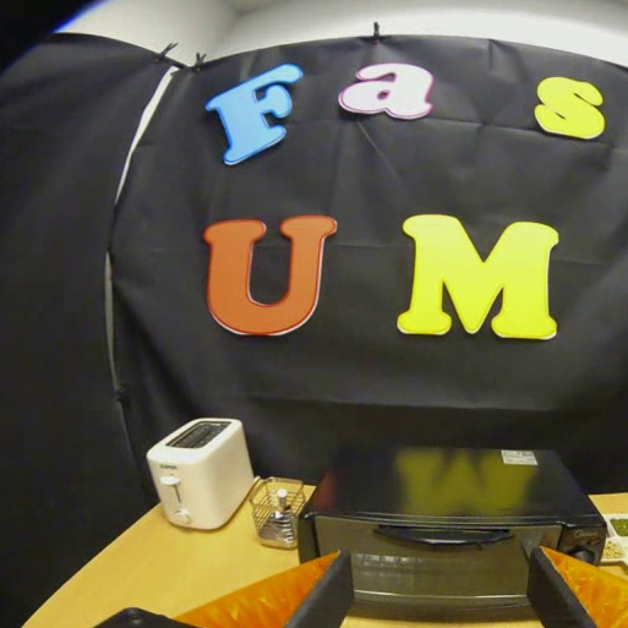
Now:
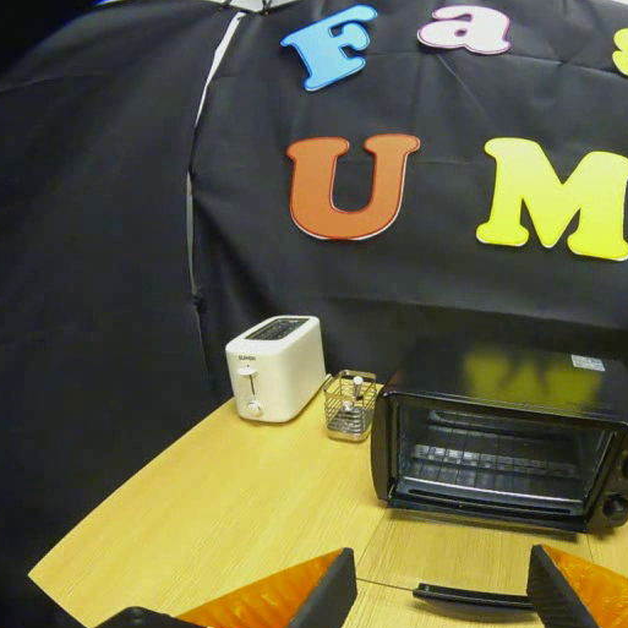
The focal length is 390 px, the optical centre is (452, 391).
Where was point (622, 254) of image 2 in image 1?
[548, 331]
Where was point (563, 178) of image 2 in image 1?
[484, 255]
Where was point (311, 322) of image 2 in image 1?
[233, 426]
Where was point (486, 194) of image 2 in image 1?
[406, 278]
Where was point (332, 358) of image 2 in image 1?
[258, 460]
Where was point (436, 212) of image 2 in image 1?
[355, 301]
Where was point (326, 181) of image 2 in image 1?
[243, 270]
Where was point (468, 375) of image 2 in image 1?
[398, 480]
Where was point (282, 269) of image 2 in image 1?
[201, 367]
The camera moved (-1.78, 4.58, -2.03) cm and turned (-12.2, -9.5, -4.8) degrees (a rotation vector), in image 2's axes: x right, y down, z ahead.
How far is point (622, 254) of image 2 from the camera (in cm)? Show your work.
Match in image 1: (548, 331)
Lens distortion: too large to triangulate
Estimated depth ≈ 72.9 cm
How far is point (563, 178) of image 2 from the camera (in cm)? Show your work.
Match in image 1: (484, 255)
Lens distortion: too large to triangulate
Estimated depth ≈ 67.9 cm
